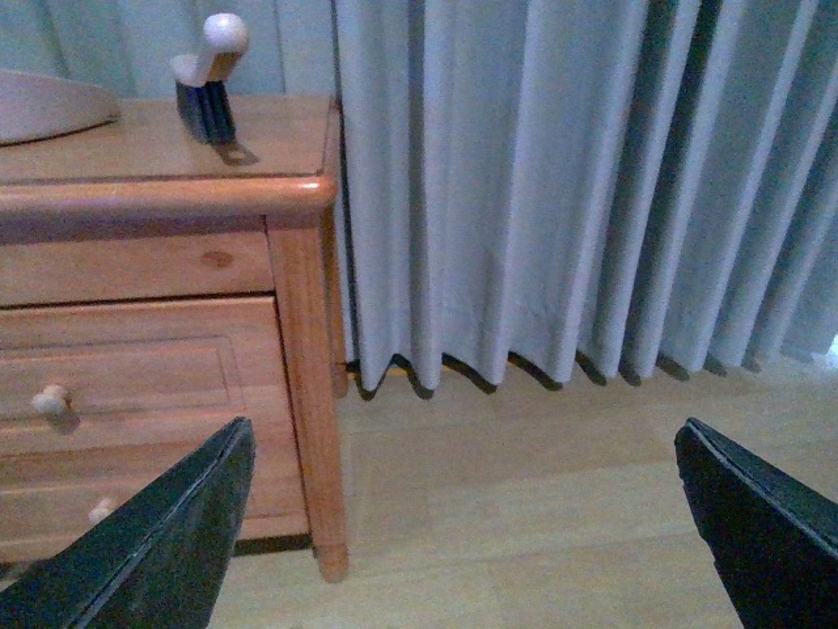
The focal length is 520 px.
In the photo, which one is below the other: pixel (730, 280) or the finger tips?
The finger tips.

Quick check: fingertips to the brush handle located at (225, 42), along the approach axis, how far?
Approximately 38.9 centimeters.

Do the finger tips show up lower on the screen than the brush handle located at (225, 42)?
Yes.

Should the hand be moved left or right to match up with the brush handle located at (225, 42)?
Left.

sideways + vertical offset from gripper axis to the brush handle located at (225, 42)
Left 16.3 centimeters, up 5.5 centimeters.

